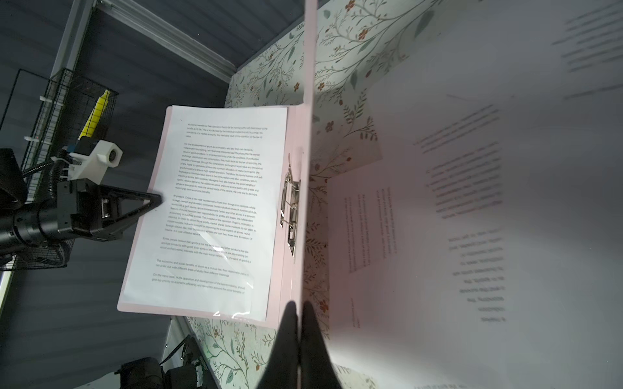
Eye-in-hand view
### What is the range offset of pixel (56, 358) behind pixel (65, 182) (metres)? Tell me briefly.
Estimated 0.270 m.

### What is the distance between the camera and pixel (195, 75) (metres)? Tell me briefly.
The camera is 0.718 m from pixel (195, 75).

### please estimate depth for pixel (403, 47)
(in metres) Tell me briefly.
I'd estimate 0.267 m.

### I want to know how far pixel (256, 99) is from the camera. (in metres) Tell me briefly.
Its depth is about 0.552 m.

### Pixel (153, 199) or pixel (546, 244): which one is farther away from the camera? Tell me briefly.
Pixel (153, 199) is further away.

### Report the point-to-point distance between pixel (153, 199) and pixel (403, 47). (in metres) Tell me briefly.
Somewhere around 0.403 m.

